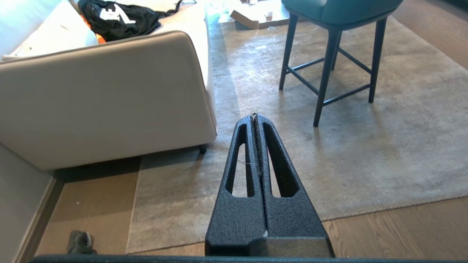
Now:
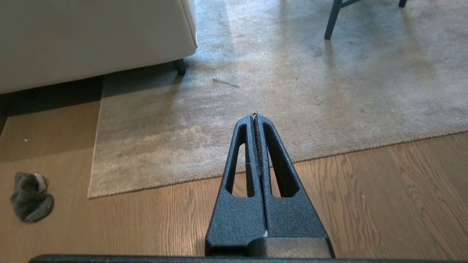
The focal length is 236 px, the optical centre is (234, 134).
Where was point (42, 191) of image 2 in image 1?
[89, 247]
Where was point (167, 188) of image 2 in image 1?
[190, 246]
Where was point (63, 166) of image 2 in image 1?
[106, 226]
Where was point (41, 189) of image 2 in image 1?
[88, 245]
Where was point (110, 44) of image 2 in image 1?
[157, 135]
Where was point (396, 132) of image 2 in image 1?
[371, 203]
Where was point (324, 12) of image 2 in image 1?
[313, 105]
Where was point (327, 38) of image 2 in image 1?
[315, 125]
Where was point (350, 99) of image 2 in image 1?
[334, 175]
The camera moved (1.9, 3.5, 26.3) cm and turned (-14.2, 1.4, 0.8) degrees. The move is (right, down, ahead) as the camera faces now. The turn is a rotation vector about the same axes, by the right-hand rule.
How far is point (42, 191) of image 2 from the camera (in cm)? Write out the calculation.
In image 1: (89, 247)
Lens distortion: small
With the camera's turn undone = (89, 247) rotated by (14.2, -1.4, -0.8) degrees = (94, 184)
Parallax in x = 94 − 42 = 52 px
Pixels from centre = 94 − 234 = -140 px
Depth = (focal length × move right − pixels from centre × move ahead) ÷ parallax = (236 × 1.9 − (-140) × 26.3) ÷ 52 = (448.4 − (-3682)) ÷ 52 = 4130.4 ÷ 52 = 79.4 cm
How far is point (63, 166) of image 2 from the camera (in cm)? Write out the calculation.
In image 1: (106, 226)
Lens distortion: small
With the camera's turn undone = (106, 226) rotated by (14.2, -1.4, -0.8) degrees = (108, 166)
Parallax in x = 108 − 63 = 45 px
Pixels from centre = 108 − 234 = -126 px
Depth = (focal length × move right − pixels from centre × move ahead) ÷ parallax = (236 × 1.9 − (-126) × 26.3) ÷ 45 = (448.4 − (-3313.8)) ÷ 45 = 3762.2 ÷ 45 = 83.6 cm
